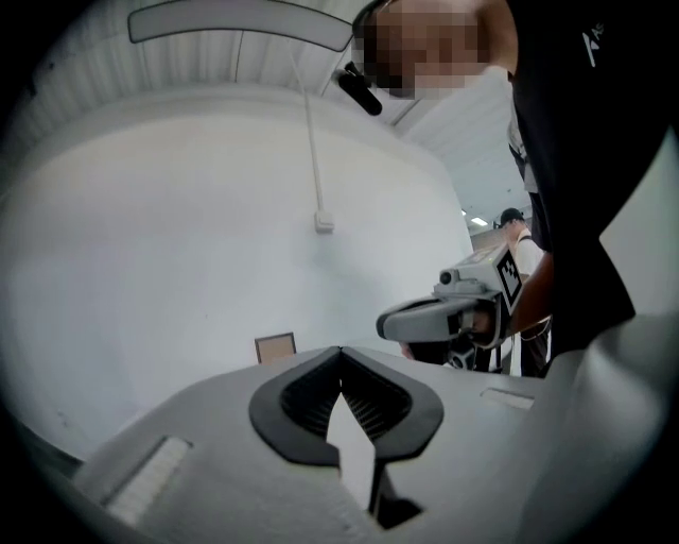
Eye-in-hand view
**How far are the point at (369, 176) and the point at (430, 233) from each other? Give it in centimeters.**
69.4 centimeters

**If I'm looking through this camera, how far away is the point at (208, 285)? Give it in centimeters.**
53.3 centimeters

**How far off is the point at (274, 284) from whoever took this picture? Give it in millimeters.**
649 millimeters

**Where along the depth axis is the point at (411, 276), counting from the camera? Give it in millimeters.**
1018 millimeters

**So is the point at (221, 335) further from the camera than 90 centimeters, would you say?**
no

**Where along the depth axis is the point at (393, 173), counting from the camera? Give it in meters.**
1.179 meters

